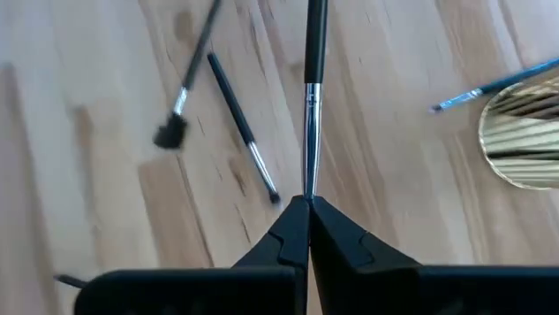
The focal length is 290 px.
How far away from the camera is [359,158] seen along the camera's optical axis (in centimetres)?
21.8

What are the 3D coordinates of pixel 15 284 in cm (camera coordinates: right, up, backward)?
(-22.0, -10.6, -24.1)

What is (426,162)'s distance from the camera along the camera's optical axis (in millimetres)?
212

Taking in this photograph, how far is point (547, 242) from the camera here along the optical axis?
0.200m

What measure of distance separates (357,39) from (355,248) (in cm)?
20.0

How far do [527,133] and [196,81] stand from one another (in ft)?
0.834

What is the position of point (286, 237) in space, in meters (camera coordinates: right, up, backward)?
(0.002, -0.020, -0.071)

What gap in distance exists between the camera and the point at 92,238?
237 mm

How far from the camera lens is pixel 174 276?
0.035 m

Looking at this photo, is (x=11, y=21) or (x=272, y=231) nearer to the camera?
(x=272, y=231)

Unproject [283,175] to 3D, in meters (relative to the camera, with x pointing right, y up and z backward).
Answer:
(0.003, -0.014, -0.223)

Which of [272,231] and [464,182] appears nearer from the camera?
[272,231]

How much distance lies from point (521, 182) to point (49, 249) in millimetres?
373

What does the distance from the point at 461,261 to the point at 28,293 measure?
0.345m

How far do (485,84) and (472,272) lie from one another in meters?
0.231

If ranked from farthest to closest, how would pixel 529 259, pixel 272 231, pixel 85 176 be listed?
pixel 85 176
pixel 529 259
pixel 272 231

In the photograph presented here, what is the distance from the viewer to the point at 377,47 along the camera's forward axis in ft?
0.728

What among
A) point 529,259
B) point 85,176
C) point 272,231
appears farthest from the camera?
point 85,176

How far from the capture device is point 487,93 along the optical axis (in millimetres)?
209

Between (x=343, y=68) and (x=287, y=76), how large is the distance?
4.5 cm

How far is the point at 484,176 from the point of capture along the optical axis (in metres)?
0.207

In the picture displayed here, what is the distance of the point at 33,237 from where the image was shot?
0.242m

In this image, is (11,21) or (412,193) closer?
(412,193)
